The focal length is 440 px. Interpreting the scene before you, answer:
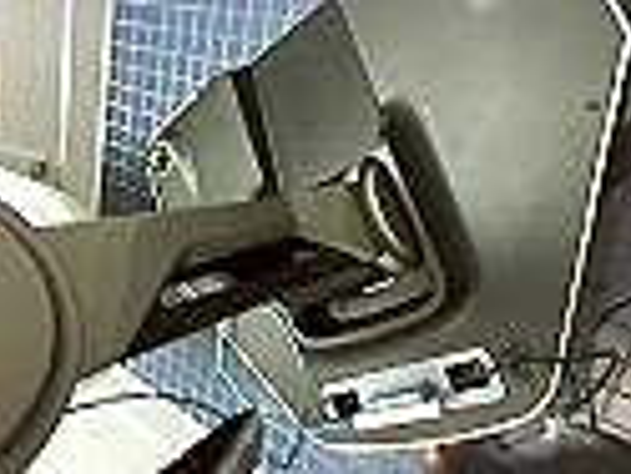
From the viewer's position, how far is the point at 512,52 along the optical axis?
400 mm

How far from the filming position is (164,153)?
0.712 meters

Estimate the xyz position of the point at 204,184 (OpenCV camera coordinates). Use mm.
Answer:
(-166, -80, 667)

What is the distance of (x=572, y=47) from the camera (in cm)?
37.3

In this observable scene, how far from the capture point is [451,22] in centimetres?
42.8

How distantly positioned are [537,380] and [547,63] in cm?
29.6

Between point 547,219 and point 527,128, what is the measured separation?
0.280 ft

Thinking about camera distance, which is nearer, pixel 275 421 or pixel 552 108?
pixel 552 108

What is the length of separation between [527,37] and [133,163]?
3.454 feet

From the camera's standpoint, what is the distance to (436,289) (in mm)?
450

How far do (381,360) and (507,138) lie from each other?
0.904 ft

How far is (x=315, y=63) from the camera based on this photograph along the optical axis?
23.21 inches

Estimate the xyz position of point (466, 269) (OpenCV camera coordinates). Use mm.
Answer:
(154, 33, 442)

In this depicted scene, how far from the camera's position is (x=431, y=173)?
0.452m

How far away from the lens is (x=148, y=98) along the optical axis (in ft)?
3.716

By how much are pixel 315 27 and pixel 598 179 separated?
405 mm

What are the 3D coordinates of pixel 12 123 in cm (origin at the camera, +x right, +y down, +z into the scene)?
(-74.1, -27.8, 109.4)

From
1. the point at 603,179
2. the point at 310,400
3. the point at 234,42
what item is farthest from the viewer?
the point at 234,42

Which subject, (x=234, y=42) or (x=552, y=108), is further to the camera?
(x=234, y=42)

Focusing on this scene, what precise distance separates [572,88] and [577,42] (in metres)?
0.037

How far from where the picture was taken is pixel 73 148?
1.205m

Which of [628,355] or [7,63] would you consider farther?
[7,63]

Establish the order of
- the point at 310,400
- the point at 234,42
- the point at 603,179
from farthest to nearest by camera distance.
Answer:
the point at 234,42 → the point at 310,400 → the point at 603,179
